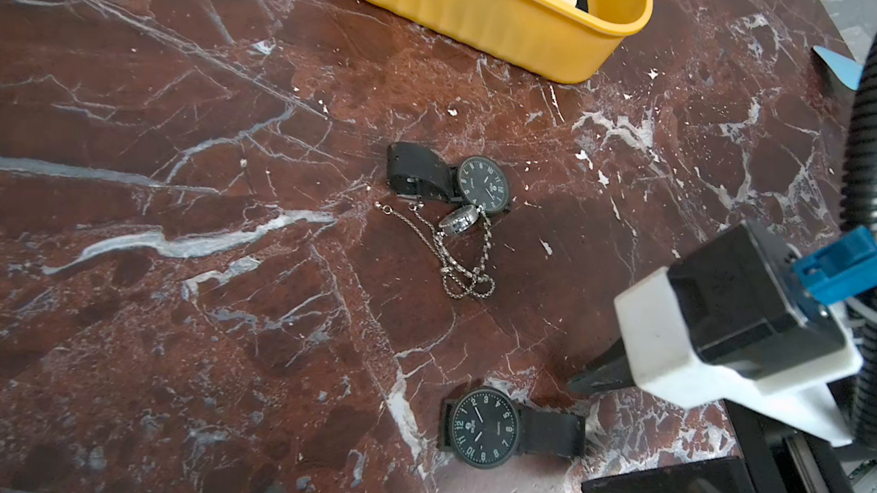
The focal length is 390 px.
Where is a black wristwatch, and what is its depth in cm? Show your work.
Location: (489, 431)
Edge pixels: (443, 414), (574, 456)
Size in the image = √((574 − 443)² + (456 − 414)²) = 138 px
Physical size ≈ 7.4 cm
Depth = focal length × physical size ÷ size in the image = 390 × 7.4 ÷ 138 = 20.9 cm
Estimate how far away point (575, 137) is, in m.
0.317
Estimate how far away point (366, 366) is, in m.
0.213
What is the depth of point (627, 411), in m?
0.260
